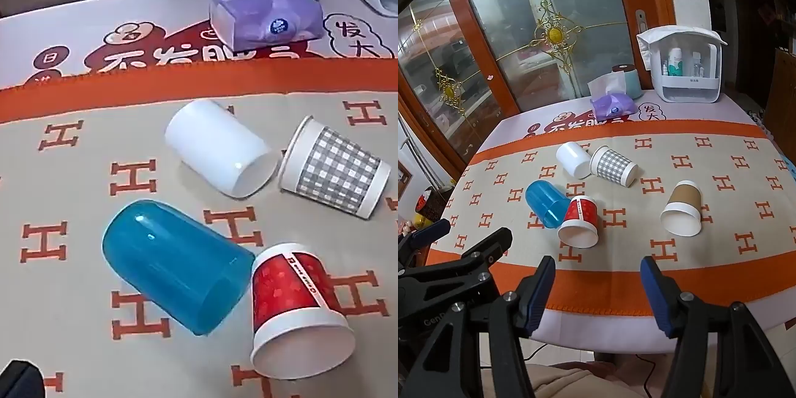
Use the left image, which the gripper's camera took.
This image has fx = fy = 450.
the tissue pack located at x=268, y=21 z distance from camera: 528 millimeters
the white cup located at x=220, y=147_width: 58 millimeters
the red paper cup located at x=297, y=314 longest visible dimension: 92 millimeters
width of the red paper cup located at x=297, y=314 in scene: 57 millimeters
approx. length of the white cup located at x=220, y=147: 102 millimeters
